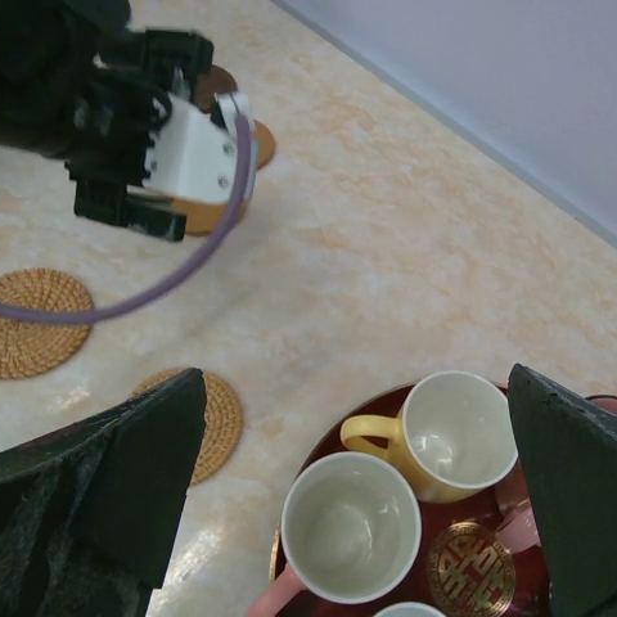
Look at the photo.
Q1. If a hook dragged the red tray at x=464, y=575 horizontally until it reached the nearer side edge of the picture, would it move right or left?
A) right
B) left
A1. A

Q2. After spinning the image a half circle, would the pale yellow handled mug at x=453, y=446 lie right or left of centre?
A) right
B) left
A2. B

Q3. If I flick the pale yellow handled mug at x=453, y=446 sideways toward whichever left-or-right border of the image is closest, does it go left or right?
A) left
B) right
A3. B

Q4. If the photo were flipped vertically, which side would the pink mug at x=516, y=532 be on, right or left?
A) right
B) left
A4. A

